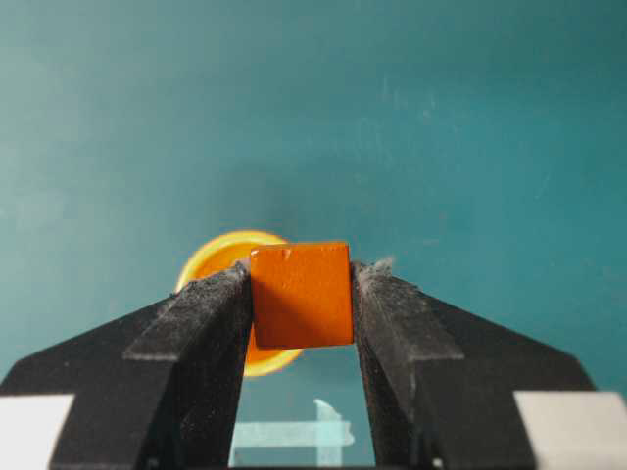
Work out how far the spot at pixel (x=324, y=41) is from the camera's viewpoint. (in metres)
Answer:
about 0.342 m
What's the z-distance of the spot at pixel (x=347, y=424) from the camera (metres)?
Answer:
about 0.326 m
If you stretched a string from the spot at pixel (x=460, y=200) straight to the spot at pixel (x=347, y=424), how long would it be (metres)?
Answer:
about 0.132 m
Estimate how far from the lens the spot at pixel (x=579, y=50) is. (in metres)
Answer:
about 0.346 m
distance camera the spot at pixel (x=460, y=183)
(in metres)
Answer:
about 0.340 m
